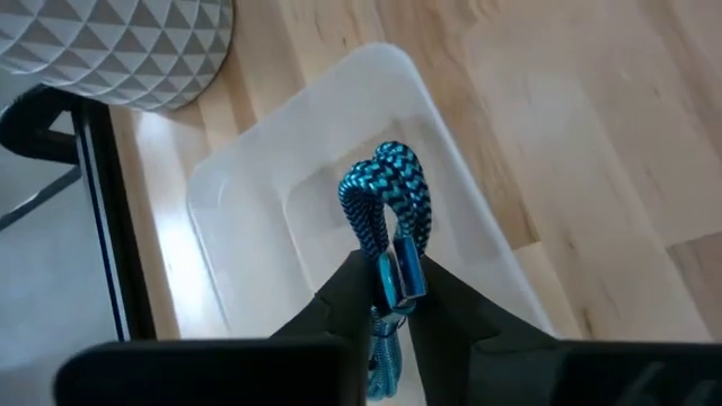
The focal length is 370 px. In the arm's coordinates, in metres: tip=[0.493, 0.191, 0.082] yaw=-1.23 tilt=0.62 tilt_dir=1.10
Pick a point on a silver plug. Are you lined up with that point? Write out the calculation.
Silver plug: at (402, 271)
Where the gripper would land if lowered vertically: (458, 256)
Gap right in the picture: about 0.010 m, after correcting for the viewing angle (in raw pixels, the point is left of the landing spot)
Gap up in the picture: about 0.002 m
Picture right, in the arm's axes = (cos(yaw), sin(yaw)) = (cos(-1.23), sin(-1.23)) = (0.334, -0.942)
Picture up, in the arm's axes = (-sin(yaw), cos(yaw)) = (0.942, 0.334)
Move = gap right * picture right + gap up * picture up = 0.010 * (0.334, -0.942) + 0.002 * (0.942, 0.334) = (0.005, -0.009) m
Target = tip + move = (0.493, 0.191) + (0.005, -0.009) = (0.498, 0.182) m
Distance to move = sqrt(0.005^2 + (-0.009)^2) = 0.010 m
Lined up (within 0.02 m)? 0.010 < 0.02, so yes
